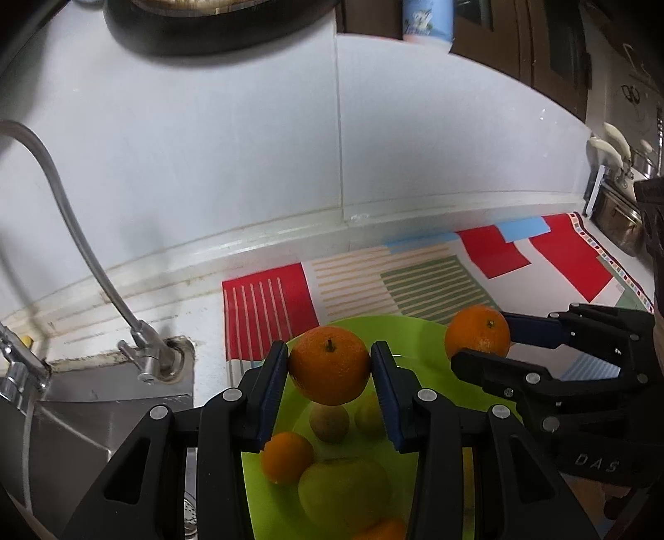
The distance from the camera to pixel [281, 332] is 9 inches.
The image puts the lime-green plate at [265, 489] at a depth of 5 inches.
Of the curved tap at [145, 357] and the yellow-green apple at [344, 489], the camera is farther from the curved tap.
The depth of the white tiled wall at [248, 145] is 8 inches.
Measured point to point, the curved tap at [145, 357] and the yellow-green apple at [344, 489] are 8 inches apart.
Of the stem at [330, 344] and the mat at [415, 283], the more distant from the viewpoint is the mat.
